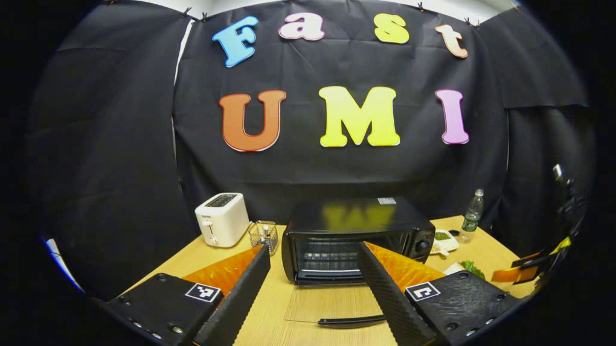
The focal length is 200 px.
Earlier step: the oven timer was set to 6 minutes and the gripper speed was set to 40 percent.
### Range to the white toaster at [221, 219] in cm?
52.1 cm

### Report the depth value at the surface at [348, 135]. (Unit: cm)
75.5 cm

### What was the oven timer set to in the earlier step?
The oven timer was set to 6 minutes.

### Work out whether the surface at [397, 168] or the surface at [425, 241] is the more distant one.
the surface at [397, 168]

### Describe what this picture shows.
A two-fingered gripper points at a wooden table with a white toaster, a black oven and a bottle on it, in front of a black curtain with colorful letters spelling "Fast UMI".

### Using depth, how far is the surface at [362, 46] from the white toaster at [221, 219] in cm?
98.1 cm

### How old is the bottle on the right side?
The photo doesn't show how old the bottle is, so I can't tell.

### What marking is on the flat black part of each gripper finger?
A black-and-white square tag

